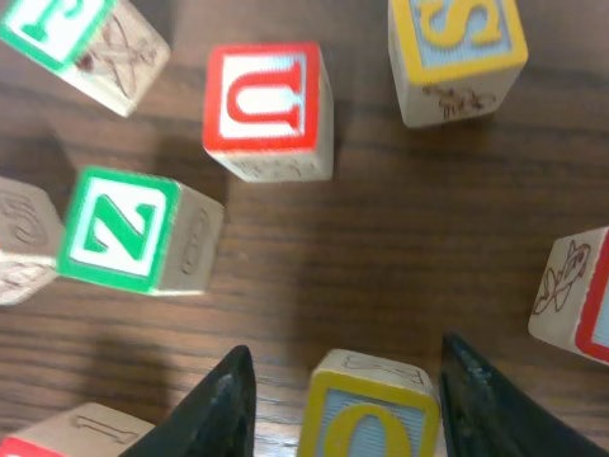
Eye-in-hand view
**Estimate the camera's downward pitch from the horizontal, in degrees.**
76°

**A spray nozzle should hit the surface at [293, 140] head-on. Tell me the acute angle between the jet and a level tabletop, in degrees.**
86°

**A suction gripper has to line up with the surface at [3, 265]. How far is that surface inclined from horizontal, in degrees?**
89°

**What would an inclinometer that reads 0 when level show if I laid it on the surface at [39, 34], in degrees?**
3°

